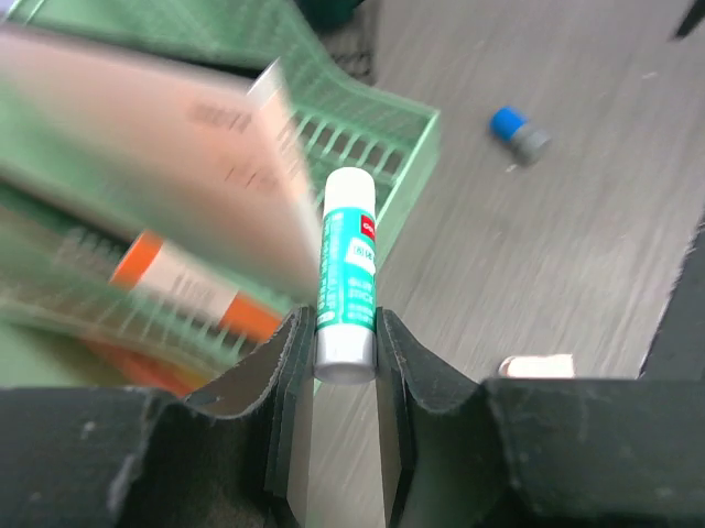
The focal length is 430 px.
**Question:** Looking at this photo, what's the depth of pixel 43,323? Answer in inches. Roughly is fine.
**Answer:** Its depth is about 13 inches.

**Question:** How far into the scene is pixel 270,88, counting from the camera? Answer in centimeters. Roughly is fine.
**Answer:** Roughly 21 centimeters from the viewpoint.

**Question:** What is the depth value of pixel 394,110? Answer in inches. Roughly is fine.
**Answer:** About 18 inches.

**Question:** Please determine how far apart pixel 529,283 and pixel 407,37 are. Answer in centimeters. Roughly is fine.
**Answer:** About 35 centimeters, straight-line.

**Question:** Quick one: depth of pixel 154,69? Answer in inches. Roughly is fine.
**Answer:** It's about 9 inches away.

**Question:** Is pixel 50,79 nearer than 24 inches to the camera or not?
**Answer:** Yes

